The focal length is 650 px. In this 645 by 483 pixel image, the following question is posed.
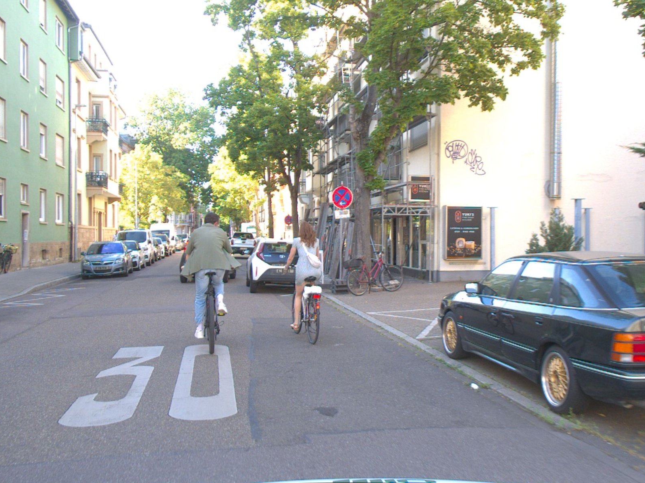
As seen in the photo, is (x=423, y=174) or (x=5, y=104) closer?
(x=423, y=174)

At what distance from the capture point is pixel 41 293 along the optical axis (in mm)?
19470

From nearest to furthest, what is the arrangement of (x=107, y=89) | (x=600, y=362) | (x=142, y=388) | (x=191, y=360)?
(x=600, y=362), (x=142, y=388), (x=191, y=360), (x=107, y=89)

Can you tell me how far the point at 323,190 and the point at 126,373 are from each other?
112 ft

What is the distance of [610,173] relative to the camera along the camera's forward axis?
831 inches

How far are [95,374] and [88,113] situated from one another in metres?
38.9

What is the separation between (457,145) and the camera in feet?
66.5

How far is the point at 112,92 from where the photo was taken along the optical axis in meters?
45.8

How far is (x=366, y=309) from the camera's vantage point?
14.2m

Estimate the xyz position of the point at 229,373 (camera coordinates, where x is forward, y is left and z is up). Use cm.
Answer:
(740, 105, -142)

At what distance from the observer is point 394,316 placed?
42.7 feet

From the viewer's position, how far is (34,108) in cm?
3010

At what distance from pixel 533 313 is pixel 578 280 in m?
0.64

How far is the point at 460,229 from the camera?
65.7ft

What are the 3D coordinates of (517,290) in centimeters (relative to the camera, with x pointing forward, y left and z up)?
(707, -214, -51)

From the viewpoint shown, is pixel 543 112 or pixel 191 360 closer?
pixel 191 360

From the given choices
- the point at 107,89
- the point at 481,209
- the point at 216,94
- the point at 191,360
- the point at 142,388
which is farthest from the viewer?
the point at 107,89

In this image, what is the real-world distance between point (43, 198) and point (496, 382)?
92.8 ft

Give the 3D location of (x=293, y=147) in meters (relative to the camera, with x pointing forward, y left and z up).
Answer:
(32.74, 1.46, 4.52)

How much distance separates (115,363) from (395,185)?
1431 centimetres

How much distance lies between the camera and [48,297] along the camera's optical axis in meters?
17.8

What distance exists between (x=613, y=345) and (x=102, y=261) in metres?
23.6

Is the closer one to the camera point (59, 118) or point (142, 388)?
point (142, 388)
